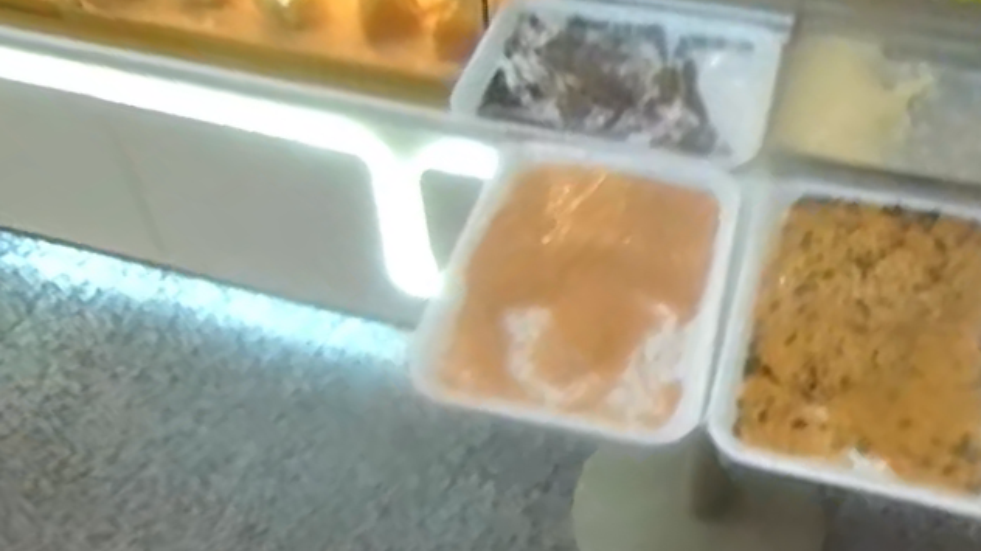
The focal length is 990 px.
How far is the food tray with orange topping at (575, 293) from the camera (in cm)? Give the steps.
Endpoints: (425, 309), (712, 368)
Actual size ≈ 31.8 cm
Size in pixels = √((712 - 425)² + (368 - 309)²) = 293 px
Distance = focal length × actual size / size in pixels = 990 × 31.8 / 293 = 107.4 cm
